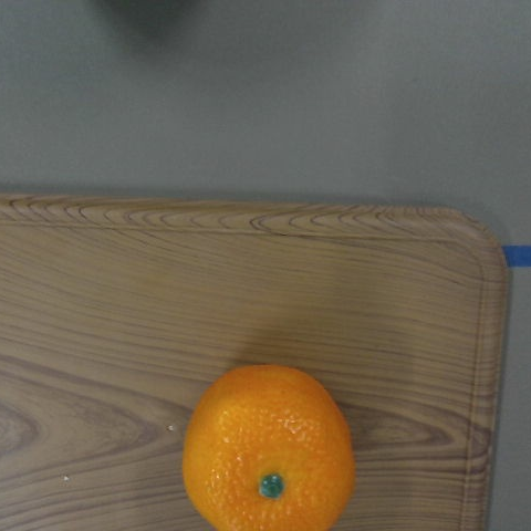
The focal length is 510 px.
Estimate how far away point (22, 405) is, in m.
0.254
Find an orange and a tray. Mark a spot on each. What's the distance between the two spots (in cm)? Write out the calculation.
Orange: at (270, 465), depth ≈ 19.2 cm
Tray: at (59, 331), depth ≈ 24.8 cm
Offset across the image ≈ 10.6 cm
Depth offset = 24.8 - 19.2 = 5.6 cm
Straight-line distance = √(offset across the image² + depth offset²) = √(10.6² + 5.6²) = 12.0 cm
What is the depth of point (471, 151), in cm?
23.8
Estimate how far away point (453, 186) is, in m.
0.240
